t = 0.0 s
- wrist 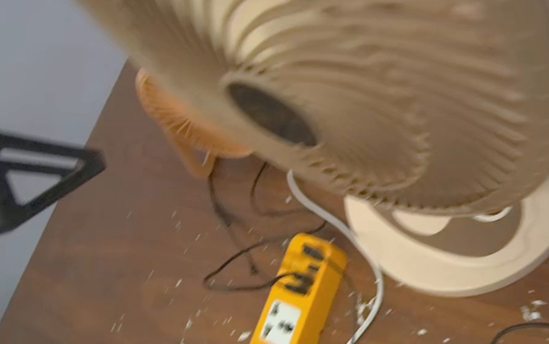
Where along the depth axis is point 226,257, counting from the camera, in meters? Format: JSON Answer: {"result_m": 0.472}
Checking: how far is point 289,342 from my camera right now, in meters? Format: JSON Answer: {"result_m": 0.349}
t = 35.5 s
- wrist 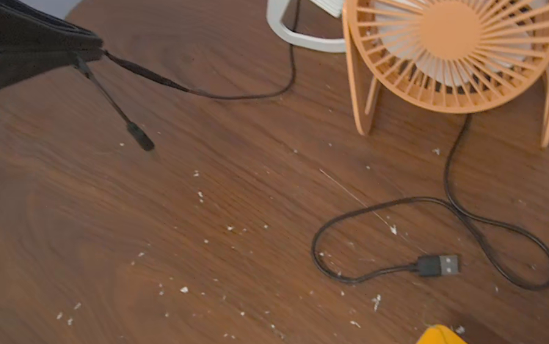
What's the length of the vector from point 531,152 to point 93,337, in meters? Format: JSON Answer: {"result_m": 0.353}
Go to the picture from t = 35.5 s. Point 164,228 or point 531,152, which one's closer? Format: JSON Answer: {"result": "point 531,152"}
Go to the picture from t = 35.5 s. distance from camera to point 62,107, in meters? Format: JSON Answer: {"result_m": 0.483}
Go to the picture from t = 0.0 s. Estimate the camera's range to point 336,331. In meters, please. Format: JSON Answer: {"result_m": 0.356}
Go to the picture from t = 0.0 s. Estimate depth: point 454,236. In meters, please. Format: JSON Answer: {"result_m": 0.301}
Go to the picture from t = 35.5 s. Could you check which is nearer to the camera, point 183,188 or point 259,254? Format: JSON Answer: {"result": "point 259,254"}
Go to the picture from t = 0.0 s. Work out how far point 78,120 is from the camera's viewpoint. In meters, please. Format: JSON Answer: {"result_m": 0.802}
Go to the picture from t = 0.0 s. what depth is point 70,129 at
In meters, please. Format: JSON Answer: {"result_m": 0.793}
